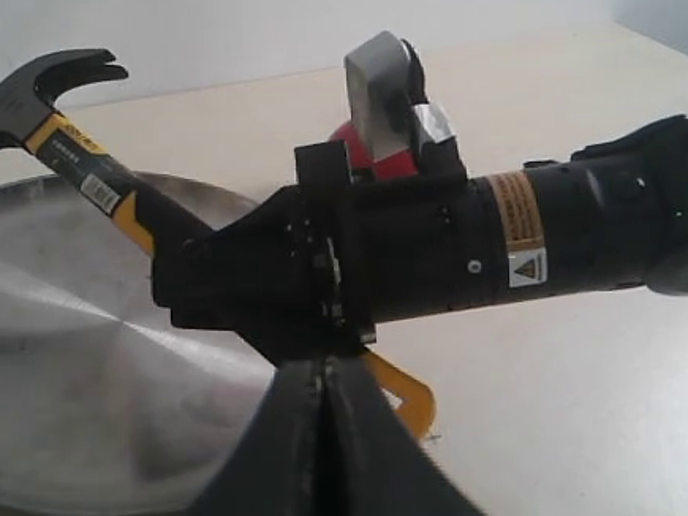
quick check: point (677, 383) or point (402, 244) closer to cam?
point (402, 244)
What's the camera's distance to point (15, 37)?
about 0.560 metres
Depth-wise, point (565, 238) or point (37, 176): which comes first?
point (565, 238)
